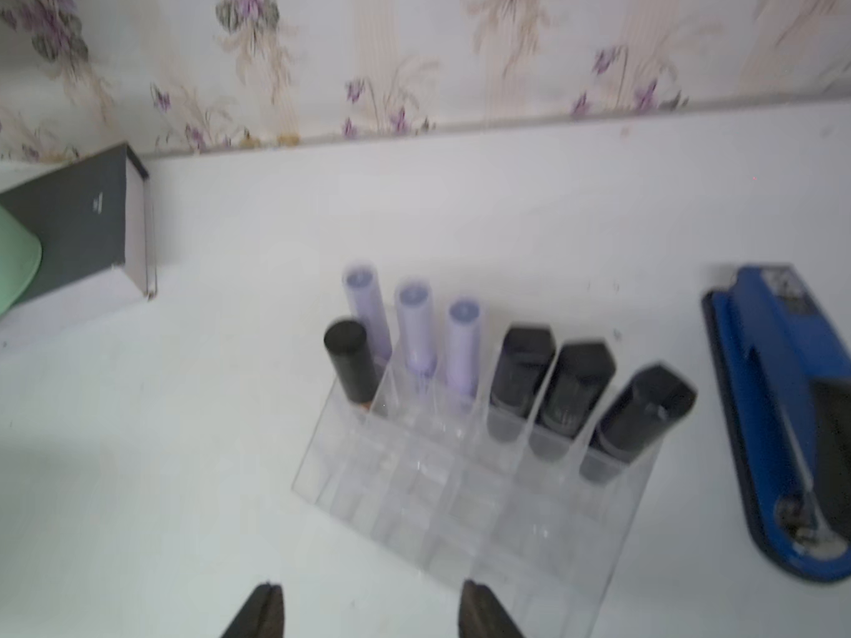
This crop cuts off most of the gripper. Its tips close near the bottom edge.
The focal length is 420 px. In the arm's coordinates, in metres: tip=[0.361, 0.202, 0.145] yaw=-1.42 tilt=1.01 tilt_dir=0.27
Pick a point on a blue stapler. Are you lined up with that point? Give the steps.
Blue stapler: at (786, 397)
Going straight down, the gripper lands at: (417, 622)
Error right in the image ~ 0.184 m
Error up in the image ~ 0.087 m
Image right, in the arm's axes = (cos(yaw), sin(yaw)) = (cos(-1.42), sin(-1.42)) = (0.150, -0.989)
Image up, in the arm's axes = (-sin(yaw), cos(yaw)) = (0.989, 0.150)
Move = error right * image right + error up * image up = 0.184 * (0.150, -0.989) + 0.087 * (0.989, 0.150) = (0.114, -0.169) m
Target = tip + move = (0.361, 0.202) + (0.114, -0.169) = (0.475, 0.033) m
Distance to move = sqrt(0.114**2 + (-0.169)**2) = 0.204 m
Lined up (within 0.02 m)? 0.204 >= 0.02, so no
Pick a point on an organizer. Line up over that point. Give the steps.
Organizer: at (539, 612)
Going straight down, the gripper lands at: (417, 622)
Error right in the image ~ 0.061 m
Error up in the image ~ 0.004 m
Image right, in the arm's axes = (cos(yaw), sin(yaw)) = (cos(-1.42), sin(-1.42)) = (0.150, -0.989)
Image up, in the arm's axes = (-sin(yaw), cos(yaw)) = (0.989, 0.150)
Move = error right * image right + error up * image up = 0.061 * (0.150, -0.989) + 0.004 * (0.989, 0.150) = (0.013, -0.060) m
Target = tip + move = (0.361, 0.202) + (0.013, -0.060) = (0.374, 0.142) m
Distance to move = sqrt(0.013**2 + (-0.060)**2) = 0.061 m
Already lined up (within 0.02 m)? 0.061 >= 0.02, so no
